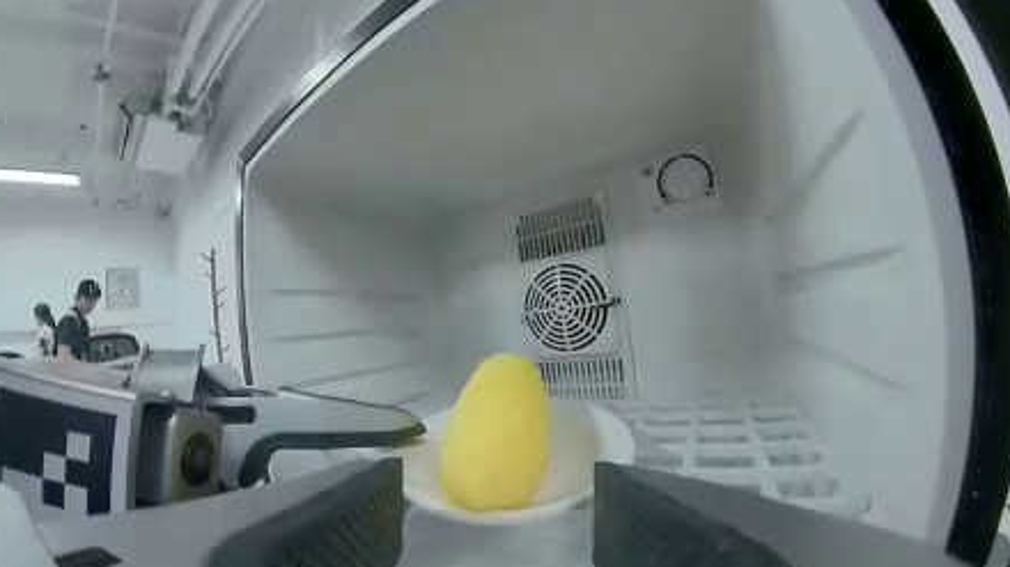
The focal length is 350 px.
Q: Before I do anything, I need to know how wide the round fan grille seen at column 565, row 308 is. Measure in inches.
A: The round fan grille seen at column 565, row 308: about 3.2 inches.
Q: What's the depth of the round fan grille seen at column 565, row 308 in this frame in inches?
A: Maybe 12.4 inches.
